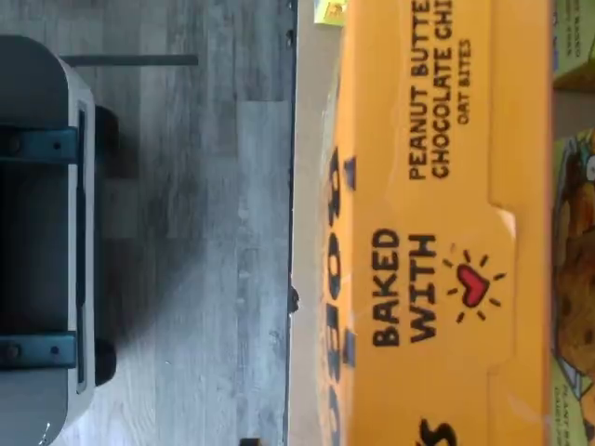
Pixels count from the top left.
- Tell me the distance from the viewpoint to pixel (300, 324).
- I'd estimate 11.1 inches.
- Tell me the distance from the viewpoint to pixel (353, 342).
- I'd estimate 5.3 inches.
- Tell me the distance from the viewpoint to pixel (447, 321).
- I'd estimate 5.3 inches.
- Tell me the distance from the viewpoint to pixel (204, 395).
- I'd estimate 39.1 inches.
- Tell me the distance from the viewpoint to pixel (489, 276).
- I'd estimate 5.3 inches.
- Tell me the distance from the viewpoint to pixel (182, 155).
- I'd estimate 39.8 inches.
